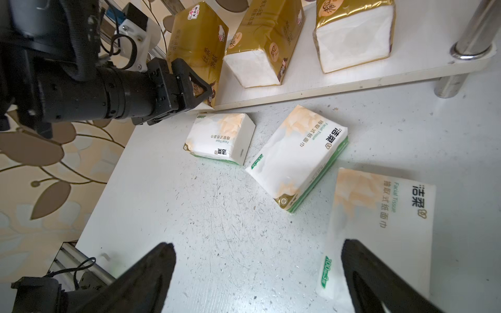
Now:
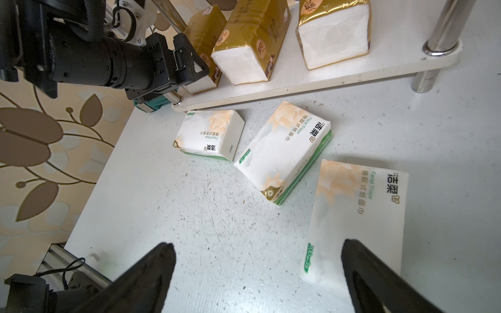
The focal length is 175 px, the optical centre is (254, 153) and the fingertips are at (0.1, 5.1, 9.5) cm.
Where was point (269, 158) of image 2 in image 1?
[283, 164]
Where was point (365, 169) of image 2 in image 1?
[388, 179]
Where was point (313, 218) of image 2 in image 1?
[330, 229]
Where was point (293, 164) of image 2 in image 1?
[308, 171]
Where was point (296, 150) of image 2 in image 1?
[311, 157]
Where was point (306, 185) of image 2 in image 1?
[320, 192]
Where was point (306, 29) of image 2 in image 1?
[324, 31]
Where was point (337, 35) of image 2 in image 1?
[356, 37]
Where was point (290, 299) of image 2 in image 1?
[303, 312]
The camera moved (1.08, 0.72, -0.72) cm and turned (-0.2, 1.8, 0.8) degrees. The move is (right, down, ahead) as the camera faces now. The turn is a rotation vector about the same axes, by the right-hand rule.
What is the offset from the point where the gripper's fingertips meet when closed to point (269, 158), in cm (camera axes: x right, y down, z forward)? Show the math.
In image 1: (283, 164)
Lens distortion: small
With the camera's turn undone = (283, 164) rotated by (0.2, -1.8, -0.8) degrees = (278, 163)
Disparity in x = 278 - 269 = 9 px, too small to triangulate
Depth by eye ≈ 26.5 cm
Right of the camera = (x - centre x) × depth / focal length = (269 - 254) × 26.5 / 175 = 2.3 cm
Down from the camera = (y - centre y) × depth / focal length = (158 - 153) × 26.5 / 175 = 0.8 cm
Offset = (right, down, depth) - fingertips = (2.3, 0.8, 26.5) - (0.1, 5.1, 9.5) = (2.2, -4.3, 17.0) cm
Is that point where the fingertips would close? no
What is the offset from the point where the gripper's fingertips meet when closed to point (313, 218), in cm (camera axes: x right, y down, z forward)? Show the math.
In image 1: (330, 229)
Lens distortion: small
With the camera's turn undone = (330, 229) rotated by (0.2, -1.8, -0.8) degrees = (324, 226)
Disparity in x = 324 - 313 = 11 px
Pixels from centre = 324 - 254 = 70 px
Depth = (focal length × move right - pixels from centre × move ahead) / disparity = (175 × 1.08 - 70 × (-0.72)) / 11 = (189 - (-50.4)) / 11 = 239.4 / 11 = 21.8 cm
Right of the camera ≈ 7.3 cm
Down from the camera ≈ 7.5 cm
Offset = (right, down, depth) - fingertips = (7.3, 7.5, 21.8) - (0.1, 5.1, 9.5) = (7.2, 2.4, 12.3) cm
Is that point where the fingertips would close? no
